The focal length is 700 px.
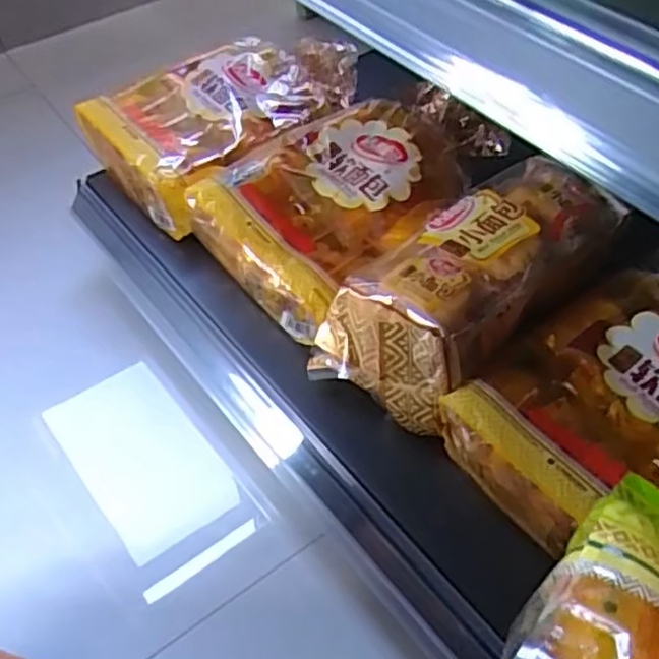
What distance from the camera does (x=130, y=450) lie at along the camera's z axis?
66.5 cm

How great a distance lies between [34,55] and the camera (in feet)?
3.387

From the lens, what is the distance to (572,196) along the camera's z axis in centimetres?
55.3

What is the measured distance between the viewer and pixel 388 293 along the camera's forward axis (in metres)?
0.498

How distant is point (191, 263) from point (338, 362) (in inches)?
7.67

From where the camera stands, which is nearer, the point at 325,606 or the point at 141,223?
the point at 325,606

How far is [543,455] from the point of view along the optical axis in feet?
1.466

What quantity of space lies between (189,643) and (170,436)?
190 mm

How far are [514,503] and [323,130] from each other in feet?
1.157

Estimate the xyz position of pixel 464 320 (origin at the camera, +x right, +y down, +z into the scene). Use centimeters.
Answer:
(9.2, -0.6, 47.7)

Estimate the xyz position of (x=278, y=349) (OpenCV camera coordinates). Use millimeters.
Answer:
(-43, 17, 586)

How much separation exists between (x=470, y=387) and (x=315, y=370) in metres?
0.121

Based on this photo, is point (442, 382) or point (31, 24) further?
point (31, 24)

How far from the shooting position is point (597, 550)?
0.310m

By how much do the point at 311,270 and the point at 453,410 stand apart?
0.153 metres

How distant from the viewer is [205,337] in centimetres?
62.2

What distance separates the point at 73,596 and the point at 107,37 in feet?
2.771

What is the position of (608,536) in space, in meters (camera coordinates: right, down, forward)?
(0.125, 0.092, 0.313)

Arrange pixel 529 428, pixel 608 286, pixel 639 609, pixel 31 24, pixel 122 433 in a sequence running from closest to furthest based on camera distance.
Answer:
1. pixel 639 609
2. pixel 529 428
3. pixel 608 286
4. pixel 122 433
5. pixel 31 24

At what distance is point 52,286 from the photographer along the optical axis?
2.408 feet

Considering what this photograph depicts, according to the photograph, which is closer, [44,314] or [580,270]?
[580,270]

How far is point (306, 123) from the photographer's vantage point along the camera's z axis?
2.110 feet

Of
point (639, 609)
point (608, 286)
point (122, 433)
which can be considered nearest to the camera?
point (639, 609)
